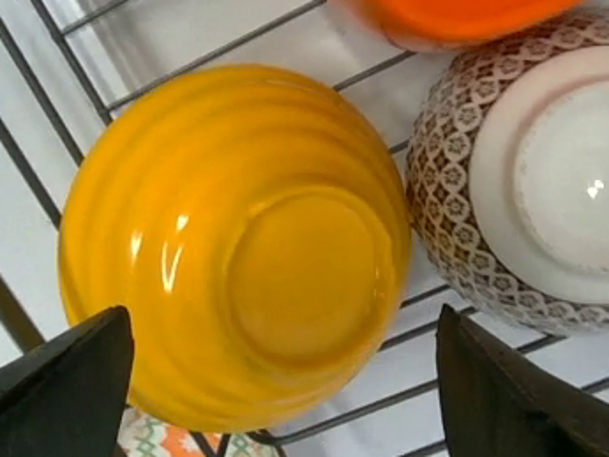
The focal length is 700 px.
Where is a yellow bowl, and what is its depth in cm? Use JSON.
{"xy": [240, 270], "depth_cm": 19.0}
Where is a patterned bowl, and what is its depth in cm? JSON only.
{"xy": [583, 173], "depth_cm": 19.1}
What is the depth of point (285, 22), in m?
0.261
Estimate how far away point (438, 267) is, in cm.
25.2
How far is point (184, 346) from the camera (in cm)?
19.7
